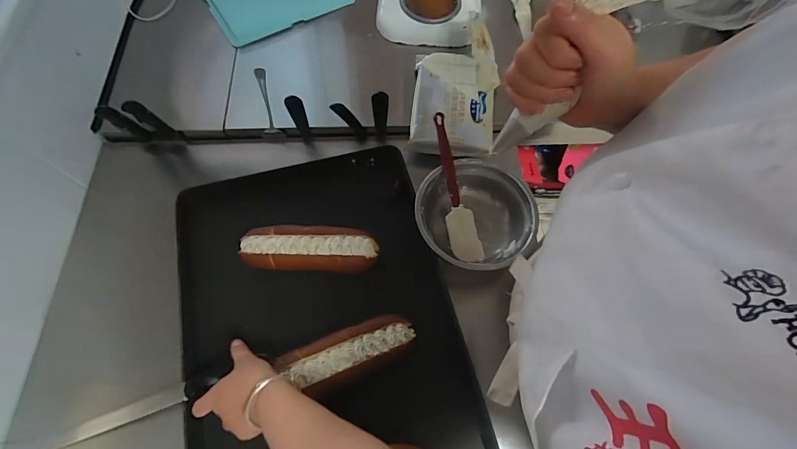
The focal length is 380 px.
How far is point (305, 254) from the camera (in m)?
0.59
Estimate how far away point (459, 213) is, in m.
0.63
